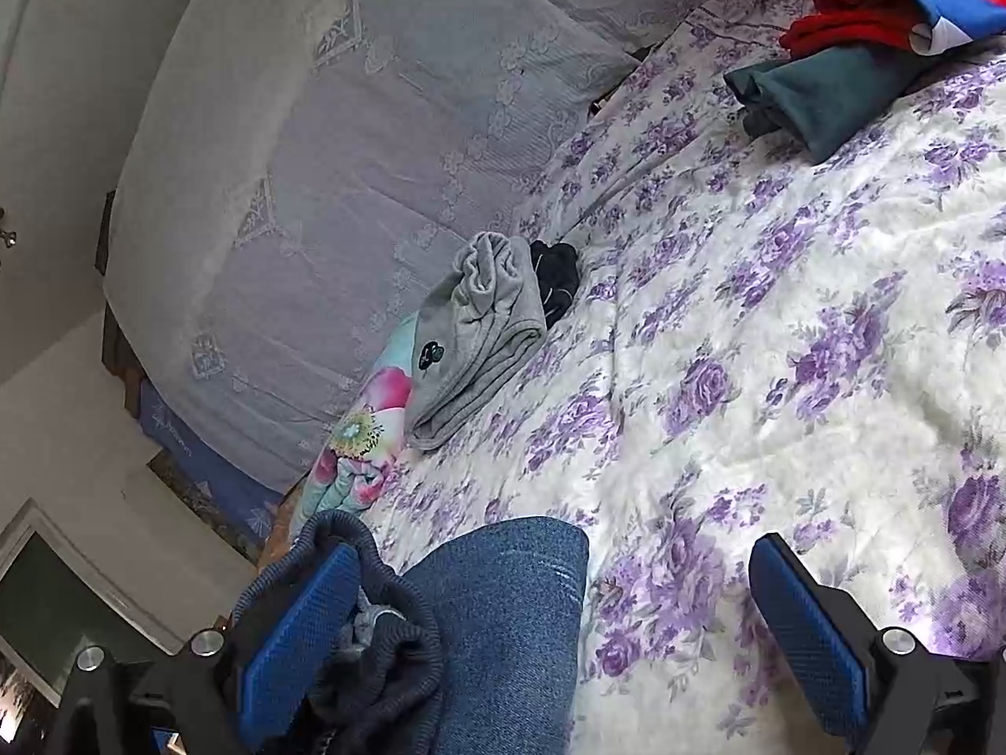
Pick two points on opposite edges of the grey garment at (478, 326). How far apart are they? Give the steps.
Real span ≈ 24.6 cm
Endpoints: (407, 426), (530, 255)
Span in pixels = √((530 − 407)² + (426 − 255)²) = 211 px
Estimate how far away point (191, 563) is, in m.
1.466
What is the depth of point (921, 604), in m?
0.075
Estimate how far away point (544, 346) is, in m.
0.477
